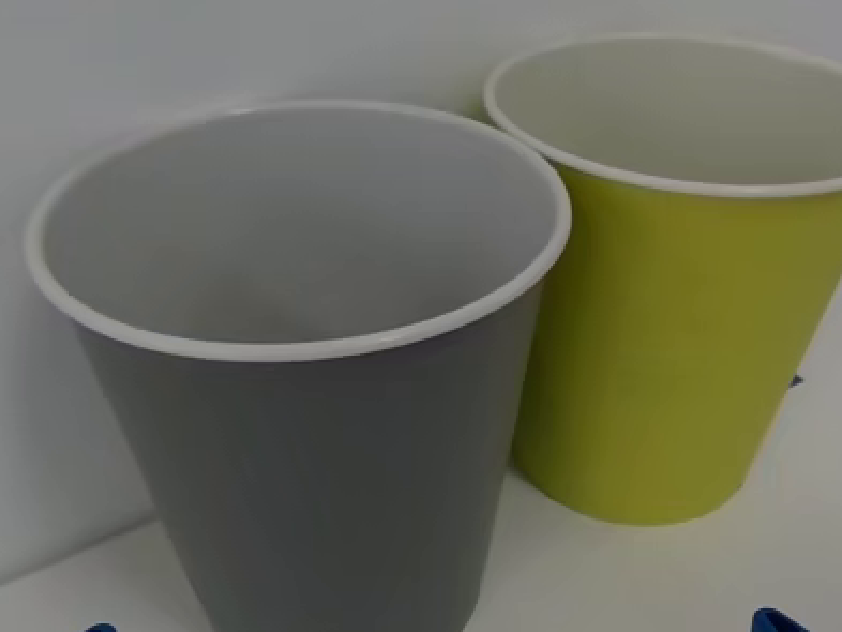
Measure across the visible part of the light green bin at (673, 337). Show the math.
True size ≈ 27.0 cm
Edges: (693, 40), (730, 495)
Size in the image = √((730 - 693)² + (495 - 40)²) = 457 px
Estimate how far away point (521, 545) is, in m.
0.492
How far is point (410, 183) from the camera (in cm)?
41.6
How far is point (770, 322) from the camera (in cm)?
40.2
